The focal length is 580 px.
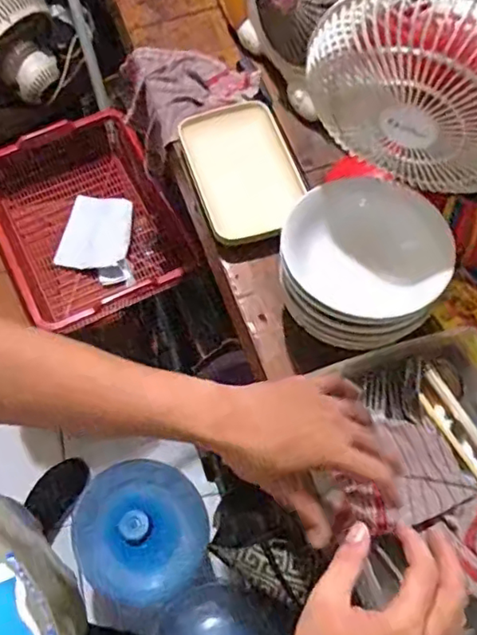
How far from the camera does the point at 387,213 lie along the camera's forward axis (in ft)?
1.987

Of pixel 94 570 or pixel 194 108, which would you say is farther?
pixel 94 570

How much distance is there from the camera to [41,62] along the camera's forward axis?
1.095m

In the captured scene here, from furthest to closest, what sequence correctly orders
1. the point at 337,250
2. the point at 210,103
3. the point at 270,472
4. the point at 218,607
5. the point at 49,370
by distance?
the point at 218,607 → the point at 210,103 → the point at 337,250 → the point at 270,472 → the point at 49,370

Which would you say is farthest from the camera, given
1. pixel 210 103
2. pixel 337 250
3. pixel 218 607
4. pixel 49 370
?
pixel 218 607

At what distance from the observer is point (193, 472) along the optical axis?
59.19 inches

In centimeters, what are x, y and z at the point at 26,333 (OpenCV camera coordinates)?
(-15.8, 1.2, 41.1)

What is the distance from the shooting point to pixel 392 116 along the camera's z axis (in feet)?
1.677

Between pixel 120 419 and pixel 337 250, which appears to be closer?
pixel 120 419

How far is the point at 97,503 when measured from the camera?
1154 millimetres

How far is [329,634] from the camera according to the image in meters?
0.409

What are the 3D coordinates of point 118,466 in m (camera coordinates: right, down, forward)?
(-0.250, 0.307, 1.170)

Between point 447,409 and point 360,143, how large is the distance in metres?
0.277

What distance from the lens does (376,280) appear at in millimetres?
614

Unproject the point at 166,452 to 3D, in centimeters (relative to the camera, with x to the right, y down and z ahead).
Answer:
(-19.0, 34.8, 147.5)

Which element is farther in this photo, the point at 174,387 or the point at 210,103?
the point at 210,103

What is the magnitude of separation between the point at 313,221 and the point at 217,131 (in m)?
0.215

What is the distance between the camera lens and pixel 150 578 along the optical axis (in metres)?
1.120

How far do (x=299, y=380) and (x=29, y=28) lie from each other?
3.045ft

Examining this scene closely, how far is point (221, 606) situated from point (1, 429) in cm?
66.4

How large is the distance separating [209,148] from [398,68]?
308mm

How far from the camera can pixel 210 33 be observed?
85.2 centimetres

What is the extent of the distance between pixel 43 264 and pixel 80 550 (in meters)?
0.580
